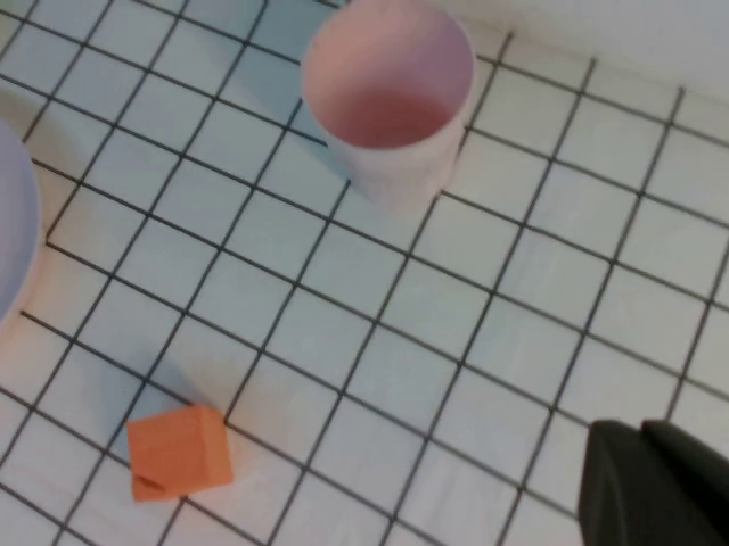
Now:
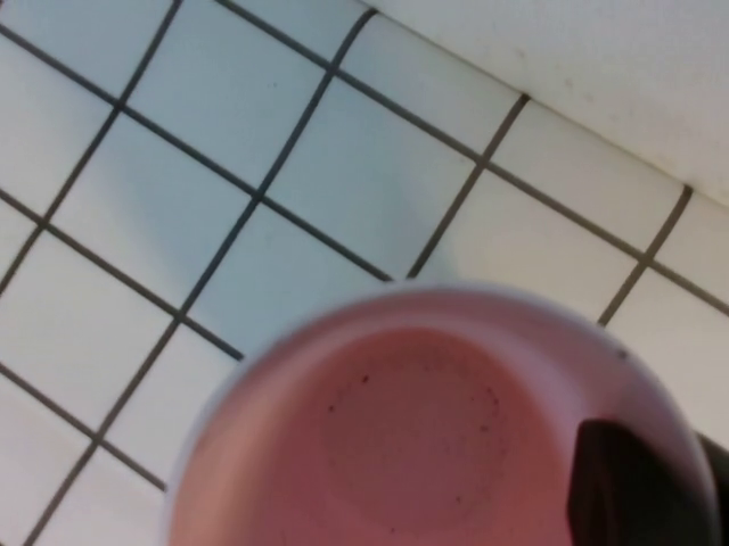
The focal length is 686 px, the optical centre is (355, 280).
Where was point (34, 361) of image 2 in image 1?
[209, 199]
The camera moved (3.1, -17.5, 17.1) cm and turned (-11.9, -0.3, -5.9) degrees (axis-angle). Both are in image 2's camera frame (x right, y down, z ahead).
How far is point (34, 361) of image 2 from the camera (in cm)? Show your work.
Match in image 1: (209, 199)
Lens distortion: small
Corrected for the turn = (209, 199) rotated by (11.9, 0.3, 5.9) degrees = (223, 34)
Parallax in y = 34 - 361 = -327 px
Pixels from centre = 34 - 280 = -246 px
Depth = (focal length * move down - pixels from centre * move ahead) / parallax = (686 * (-17.5) - (-246) * 17.1) / (-327) = (-12005 - (-4206.6)) / (-327) = -7798.4 / (-327) = 23.8 cm
